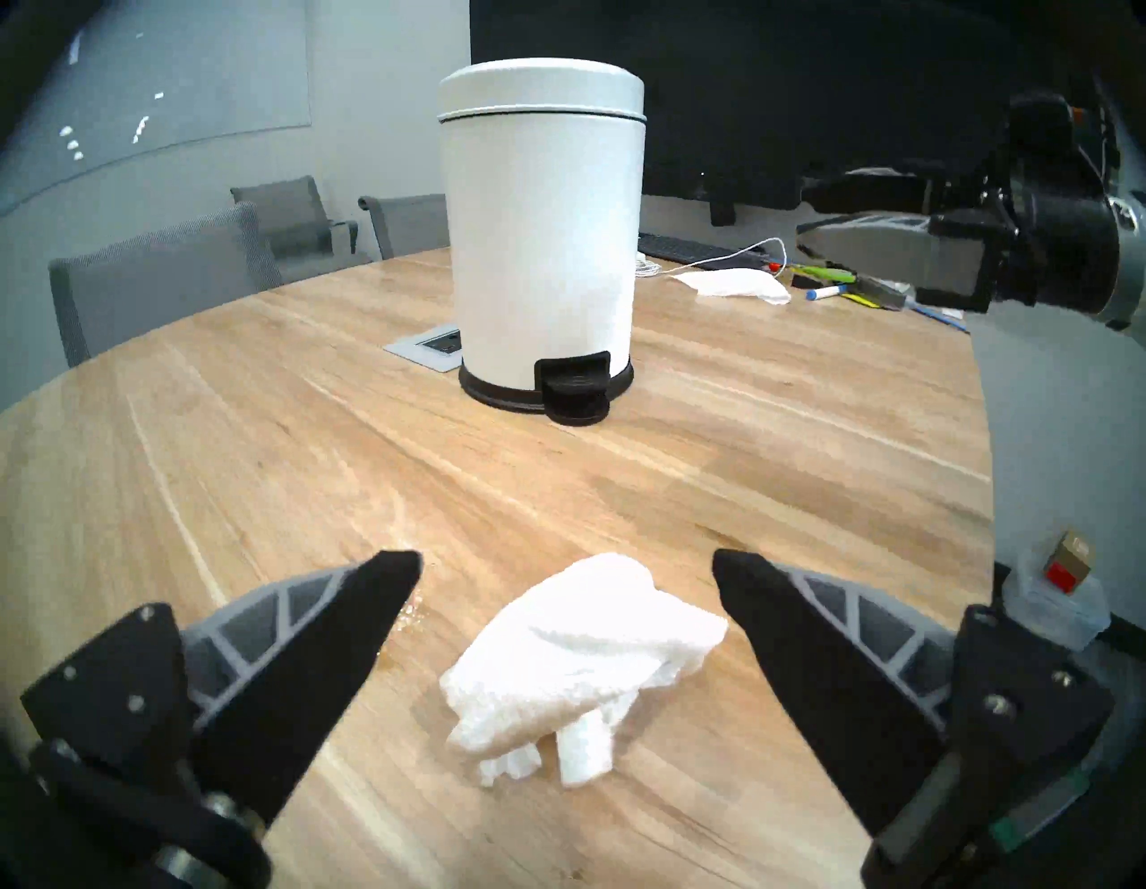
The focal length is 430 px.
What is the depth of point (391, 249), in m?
1.047
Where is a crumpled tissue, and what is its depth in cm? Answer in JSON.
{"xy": [578, 664], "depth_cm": 15.4}
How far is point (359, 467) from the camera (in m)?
0.321
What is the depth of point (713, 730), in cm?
17.4
